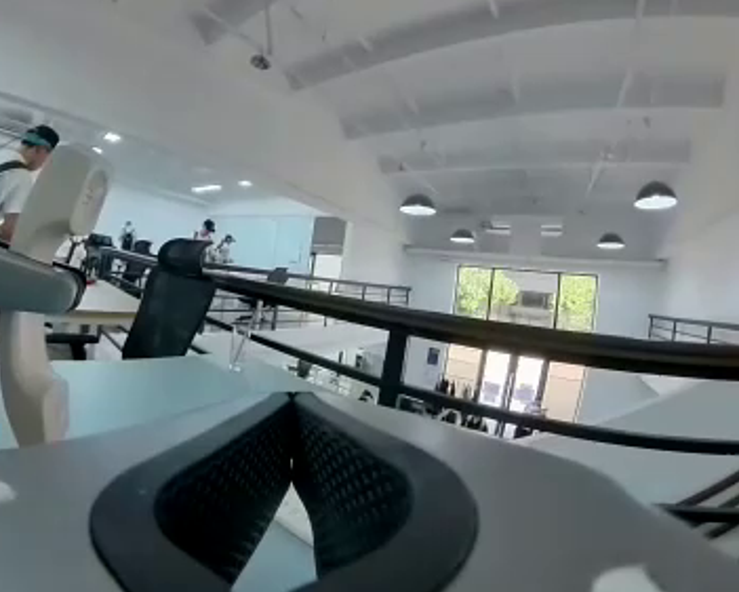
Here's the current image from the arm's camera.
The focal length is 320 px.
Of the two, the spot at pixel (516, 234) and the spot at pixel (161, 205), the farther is the spot at pixel (516, 234).
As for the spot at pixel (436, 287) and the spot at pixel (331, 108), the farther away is the spot at pixel (436, 287).
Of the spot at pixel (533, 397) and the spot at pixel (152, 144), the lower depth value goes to the spot at pixel (152, 144).
